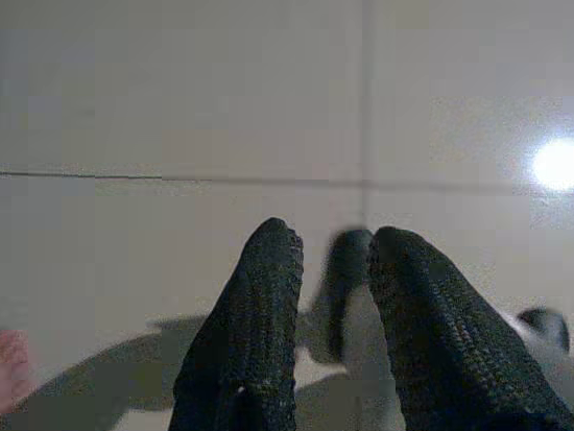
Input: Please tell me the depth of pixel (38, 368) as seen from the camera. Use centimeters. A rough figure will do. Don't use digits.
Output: Sixty-two centimetres.
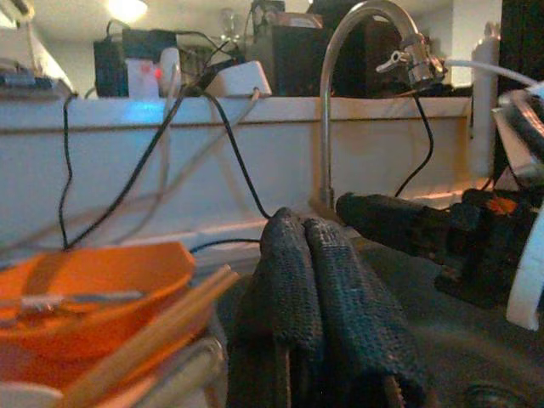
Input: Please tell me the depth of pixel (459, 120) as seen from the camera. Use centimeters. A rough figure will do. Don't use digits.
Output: Sixty-eight centimetres.
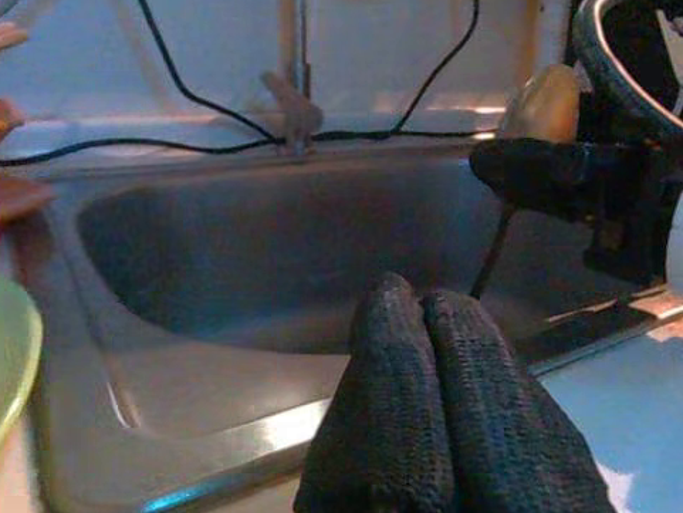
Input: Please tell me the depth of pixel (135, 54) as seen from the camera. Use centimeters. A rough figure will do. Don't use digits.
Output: Fifty-one centimetres.
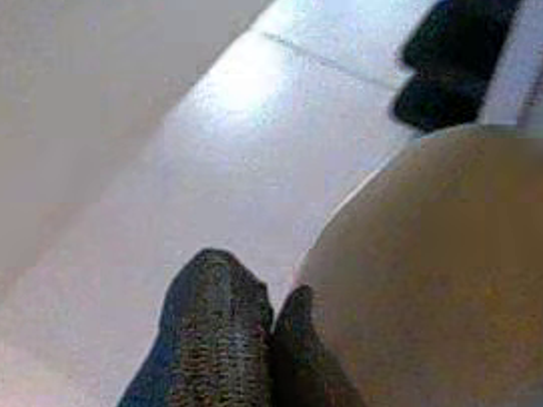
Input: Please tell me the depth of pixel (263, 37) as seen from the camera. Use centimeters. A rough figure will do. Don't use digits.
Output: One hundred thirteen centimetres.
